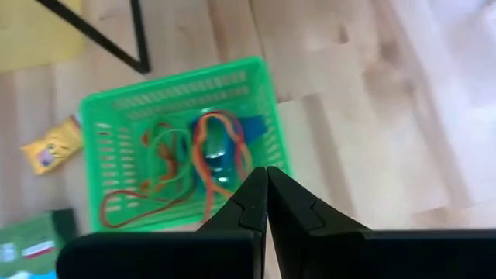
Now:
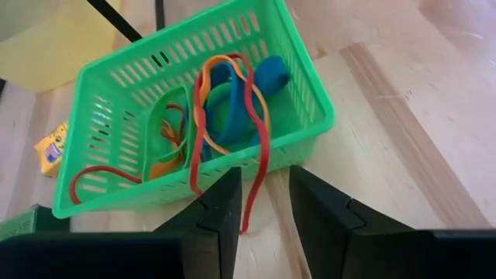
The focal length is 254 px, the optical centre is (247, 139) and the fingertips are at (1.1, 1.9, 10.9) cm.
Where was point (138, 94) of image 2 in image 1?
[130, 113]
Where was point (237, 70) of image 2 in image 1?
[230, 129]
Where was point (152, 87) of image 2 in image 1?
[144, 109]
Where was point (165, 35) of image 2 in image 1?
[168, 82]
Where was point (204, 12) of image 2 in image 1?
[204, 71]
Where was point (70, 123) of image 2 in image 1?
[85, 152]
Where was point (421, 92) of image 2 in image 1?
[351, 144]
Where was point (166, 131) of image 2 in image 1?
[160, 149]
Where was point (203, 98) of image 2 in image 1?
[201, 142]
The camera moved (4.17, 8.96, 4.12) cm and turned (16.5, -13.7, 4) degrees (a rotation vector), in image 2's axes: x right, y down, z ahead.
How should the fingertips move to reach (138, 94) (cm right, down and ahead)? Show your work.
In image 1: (130, 113)
Lens distortion: small
With the camera's turn undone = (130, 113) rotated by (-16.5, 13.7, -4) degrees = (198, 192)
Disparity in y = 192 - 94 = 98 px
Pixels from centre = 192 - 139 = 53 px
Depth = (focal length * move down - pixels from centre * move ahead) / disparity = (254 * 8.96 - 53 * 4.12) / 98 = (2275.84 - 218.36) / 98 = 2057.48 / 98 = 21.0 cm
Right of the camera = (x - centre x) * depth / focal length = (138 - 247) * 21.0 / 254 = -9.0 cm
Down from the camera = (y - centre y) * depth / focal length = (94 - 139) * 21.0 / 254 = -3.7 cm
From the fingertips = (right, down, depth) - fingertips = (-9.0, -3.7, 21.0) - (1.1, 1.9, 10.9) = (-10.1, -5.6, 10.1) cm
Between the fingers? no
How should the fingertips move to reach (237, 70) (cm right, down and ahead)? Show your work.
In image 1: (230, 129)
Lens distortion: small
With the camera's turn undone = (230, 129) rotated by (-16.5, 13.7, -4) degrees = (294, 203)
Disparity in y = 203 - 70 = 133 px
Pixels from centre = 203 - 139 = 64 px
Depth = (focal length * move down - pixels from centre * move ahead) / disparity = (254 * 8.96 - 64 * 4.12) / 133 = (2275.84 - 263.68) / 133 = 2012.16 / 133 = 15.1 cm
Right of the camera = (x - centre x) * depth / focal length = (237 - 247) * 15.1 / 254 = -0.6 cm
Down from the camera = (y - centre y) * depth / focal length = (70 - 139) * 15.1 / 254 = -4.1 cm
From the fingertips = (right, down, depth) - fingertips = (-0.6, -4.1, 15.1) - (1.1, 1.9, 10.9) = (-1.7, -6.0, 4.2) cm
Between the fingers? no
